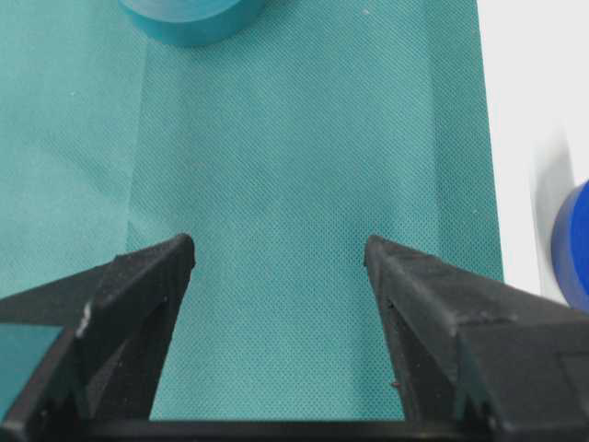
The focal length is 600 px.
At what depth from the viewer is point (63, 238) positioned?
0.244 meters

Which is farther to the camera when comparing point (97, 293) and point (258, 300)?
point (258, 300)

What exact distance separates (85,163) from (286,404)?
5.11 inches

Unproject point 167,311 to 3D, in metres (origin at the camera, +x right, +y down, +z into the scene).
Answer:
(-0.028, 0.018, 0.134)

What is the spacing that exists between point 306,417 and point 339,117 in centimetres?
12.1

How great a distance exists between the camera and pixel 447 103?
24.8 cm

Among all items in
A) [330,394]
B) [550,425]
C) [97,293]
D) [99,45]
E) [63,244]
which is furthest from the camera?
[99,45]

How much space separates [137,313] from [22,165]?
17.1 centimetres

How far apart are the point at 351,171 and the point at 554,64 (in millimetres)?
95

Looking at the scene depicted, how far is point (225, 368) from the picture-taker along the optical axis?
0.741 ft

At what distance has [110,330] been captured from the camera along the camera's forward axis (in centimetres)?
9.9

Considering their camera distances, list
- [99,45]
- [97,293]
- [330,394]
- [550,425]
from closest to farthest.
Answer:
[550,425]
[97,293]
[330,394]
[99,45]

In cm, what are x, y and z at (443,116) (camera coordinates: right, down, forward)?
(6.3, -4.7, 24.6)

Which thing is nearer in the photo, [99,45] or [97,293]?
[97,293]

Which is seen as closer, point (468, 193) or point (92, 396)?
point (92, 396)

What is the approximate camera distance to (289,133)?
250mm

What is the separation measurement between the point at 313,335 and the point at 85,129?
0.131 metres

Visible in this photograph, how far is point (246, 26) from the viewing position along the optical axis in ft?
0.863

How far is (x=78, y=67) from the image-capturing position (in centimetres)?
26.5

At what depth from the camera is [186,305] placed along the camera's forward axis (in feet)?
0.766

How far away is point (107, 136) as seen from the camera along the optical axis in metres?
0.255

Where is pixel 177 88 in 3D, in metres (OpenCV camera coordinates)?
(-0.049, -0.061, 0.259)
